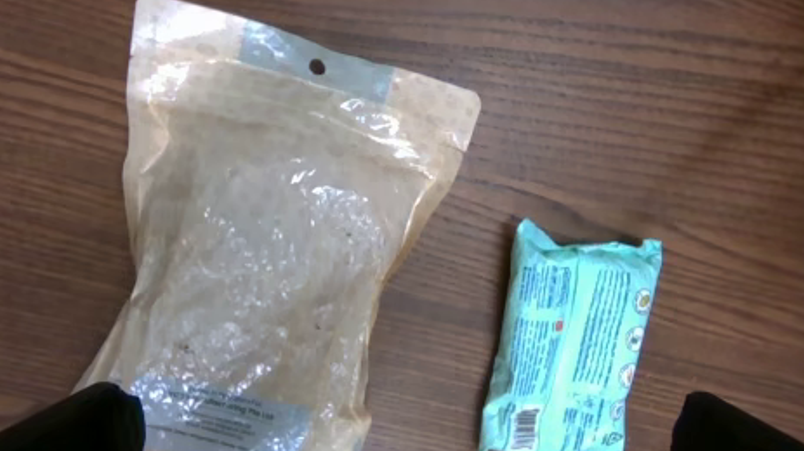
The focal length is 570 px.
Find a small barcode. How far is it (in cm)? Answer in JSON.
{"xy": [525, 436], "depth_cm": 28.9}
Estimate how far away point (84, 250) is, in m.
0.269
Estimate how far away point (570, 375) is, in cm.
28.4
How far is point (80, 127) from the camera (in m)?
0.265
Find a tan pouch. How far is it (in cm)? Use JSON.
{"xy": [301, 141], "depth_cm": 25.0}
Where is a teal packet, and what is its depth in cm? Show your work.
Pixel: (582, 285)
Opposite edges: (501, 339), (635, 363)
Size in pixels = sqrt((635 - 501)^2 + (363 - 339)^2) = 136 px
Real size ≈ 6.9 cm
Distance = focal length * real size / size in pixels = 570 * 6.9 / 136 = 28.9 cm
